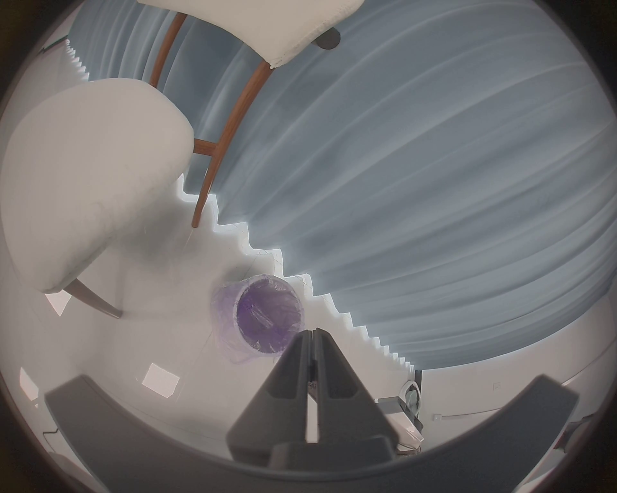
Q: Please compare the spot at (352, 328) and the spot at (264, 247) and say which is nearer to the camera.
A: spot at (264, 247)
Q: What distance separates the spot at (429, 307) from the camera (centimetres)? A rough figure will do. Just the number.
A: 71
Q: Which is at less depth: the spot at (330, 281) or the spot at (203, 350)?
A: spot at (203, 350)
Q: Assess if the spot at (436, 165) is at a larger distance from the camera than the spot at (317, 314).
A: no
